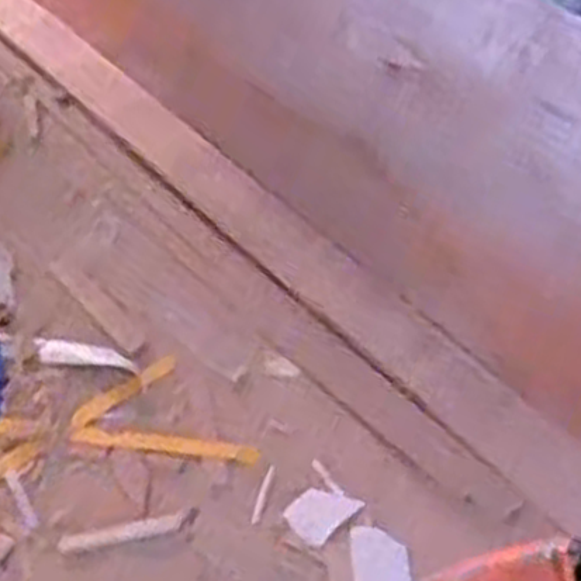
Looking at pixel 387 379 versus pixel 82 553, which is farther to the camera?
pixel 387 379

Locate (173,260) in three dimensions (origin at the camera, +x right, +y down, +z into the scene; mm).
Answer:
(-209, -53, 1970)

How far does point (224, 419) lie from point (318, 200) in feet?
1.577

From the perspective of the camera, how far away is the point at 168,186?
212.3cm

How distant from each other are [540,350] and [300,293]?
1.413 feet

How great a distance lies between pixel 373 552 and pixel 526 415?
0.360 m

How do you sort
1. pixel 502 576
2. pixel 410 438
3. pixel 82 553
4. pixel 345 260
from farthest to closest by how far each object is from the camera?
pixel 345 260
pixel 410 438
pixel 82 553
pixel 502 576

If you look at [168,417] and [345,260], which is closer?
[168,417]

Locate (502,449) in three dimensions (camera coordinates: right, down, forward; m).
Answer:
(0.339, 0.254, 1.739)

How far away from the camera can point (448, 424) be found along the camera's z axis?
177.8cm

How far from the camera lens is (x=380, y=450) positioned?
170.3 centimetres

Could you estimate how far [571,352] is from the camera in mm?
1761

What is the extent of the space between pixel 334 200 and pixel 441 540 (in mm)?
643

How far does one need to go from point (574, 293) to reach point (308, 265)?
18.63 inches

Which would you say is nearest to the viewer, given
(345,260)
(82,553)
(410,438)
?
(82,553)

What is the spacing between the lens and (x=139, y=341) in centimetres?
186.5

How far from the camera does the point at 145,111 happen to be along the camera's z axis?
2.235 meters

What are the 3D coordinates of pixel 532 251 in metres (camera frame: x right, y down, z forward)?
(0.389, -0.063, 1.758)

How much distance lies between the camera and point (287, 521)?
1.615 meters

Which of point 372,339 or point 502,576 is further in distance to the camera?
point 372,339

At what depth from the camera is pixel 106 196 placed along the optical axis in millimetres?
2142

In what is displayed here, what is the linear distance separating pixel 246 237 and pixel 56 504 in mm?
634

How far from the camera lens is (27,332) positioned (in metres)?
1.868
